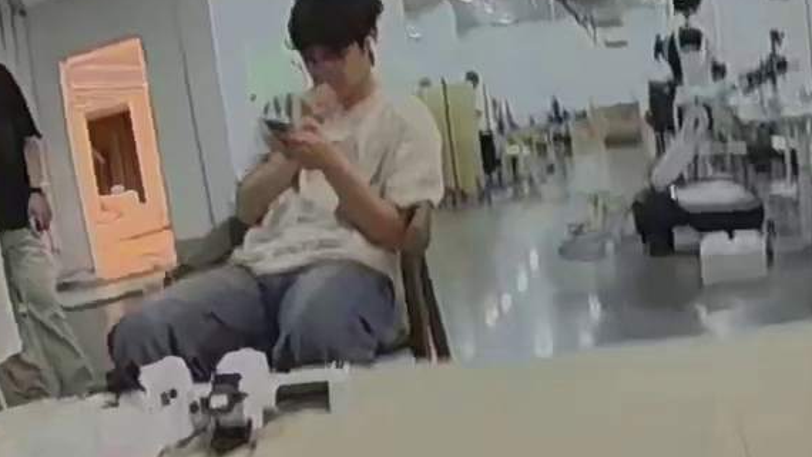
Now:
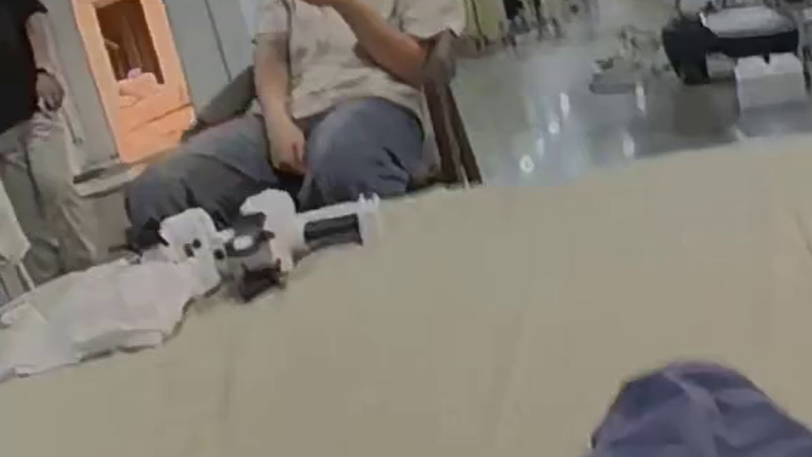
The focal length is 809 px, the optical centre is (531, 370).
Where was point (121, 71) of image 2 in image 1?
[105, 186]
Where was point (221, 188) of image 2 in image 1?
[201, 336]
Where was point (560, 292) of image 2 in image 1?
out of view
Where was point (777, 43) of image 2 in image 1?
[742, 219]
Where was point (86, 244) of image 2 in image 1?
[60, 352]
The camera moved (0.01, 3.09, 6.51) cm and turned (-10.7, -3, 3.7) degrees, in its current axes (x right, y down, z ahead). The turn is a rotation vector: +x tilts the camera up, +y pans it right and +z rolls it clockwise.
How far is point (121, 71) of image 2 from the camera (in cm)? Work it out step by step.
In image 1: (105, 186)
Lens distortion: too large to triangulate
Depth by eye ≈ 681.6 cm
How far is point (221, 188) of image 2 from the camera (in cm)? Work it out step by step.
In image 1: (201, 336)
Lens distortion: too large to triangulate
Depth by eye ≈ 143.3 cm
